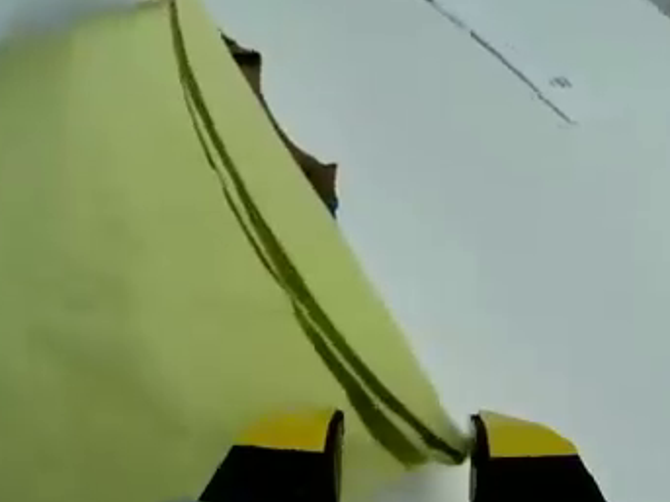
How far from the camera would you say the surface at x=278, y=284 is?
153 millimeters
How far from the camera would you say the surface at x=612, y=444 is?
137 millimeters
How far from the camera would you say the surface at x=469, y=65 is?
269 millimeters
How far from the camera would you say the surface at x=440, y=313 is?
166 millimeters
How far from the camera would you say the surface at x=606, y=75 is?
302 millimeters
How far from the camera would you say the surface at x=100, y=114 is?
199 millimeters
